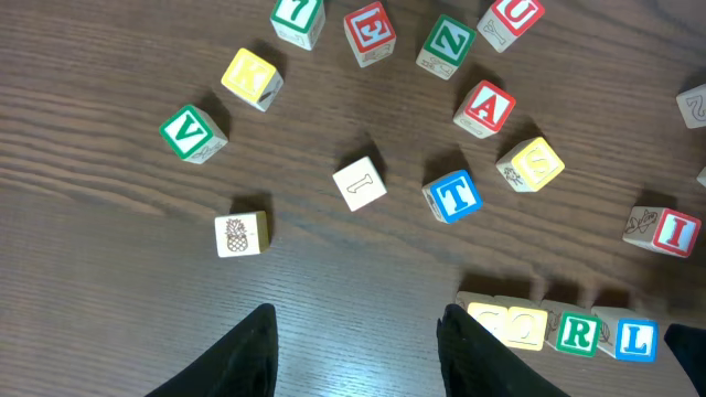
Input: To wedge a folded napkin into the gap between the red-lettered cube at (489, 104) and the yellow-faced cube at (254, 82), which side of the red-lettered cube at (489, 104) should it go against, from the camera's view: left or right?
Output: Left.
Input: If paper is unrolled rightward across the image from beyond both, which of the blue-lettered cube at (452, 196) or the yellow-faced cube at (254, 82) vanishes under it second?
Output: The blue-lettered cube.
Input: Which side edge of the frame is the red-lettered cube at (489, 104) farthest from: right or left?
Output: Left.
